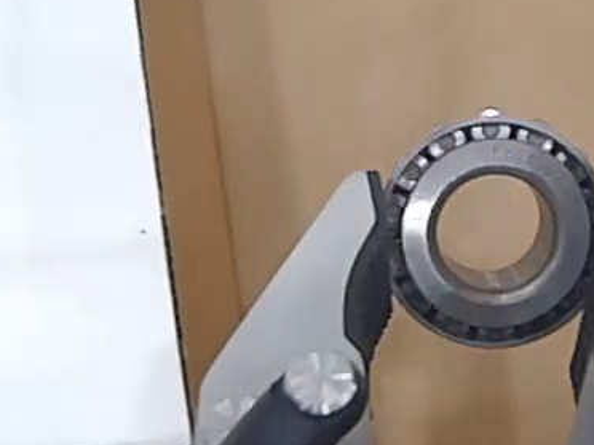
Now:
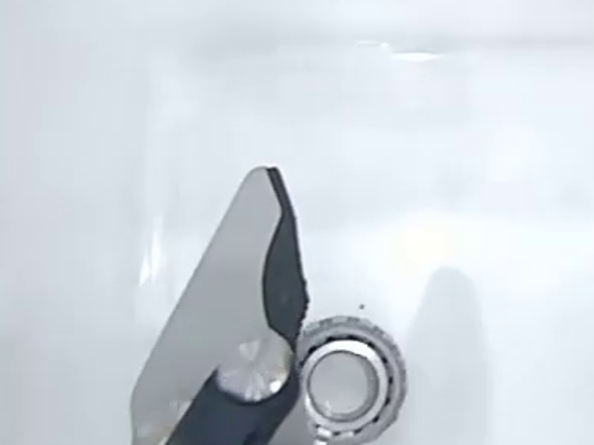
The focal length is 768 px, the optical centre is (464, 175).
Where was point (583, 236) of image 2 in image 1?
out of view
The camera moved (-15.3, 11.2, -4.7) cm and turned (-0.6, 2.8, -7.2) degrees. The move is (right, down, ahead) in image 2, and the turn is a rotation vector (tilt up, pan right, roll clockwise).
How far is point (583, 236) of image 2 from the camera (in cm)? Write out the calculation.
In image 1: out of view, so can't triangulate
Depth ≈ 24.7 cm
